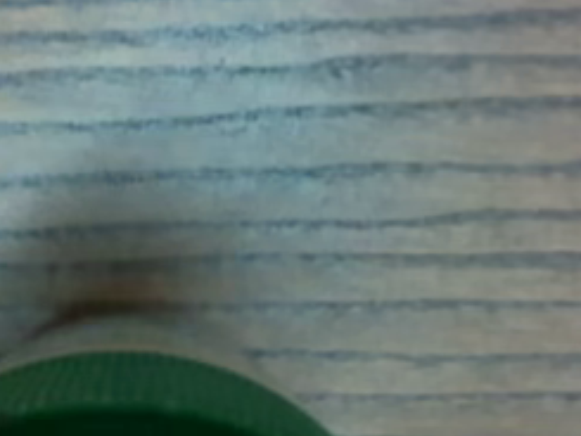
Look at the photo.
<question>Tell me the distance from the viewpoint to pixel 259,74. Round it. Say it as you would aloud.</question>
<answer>Six inches.</answer>
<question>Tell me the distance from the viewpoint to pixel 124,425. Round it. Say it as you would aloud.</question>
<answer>Two inches.</answer>
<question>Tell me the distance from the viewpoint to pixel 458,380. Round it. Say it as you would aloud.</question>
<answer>Six inches.</answer>
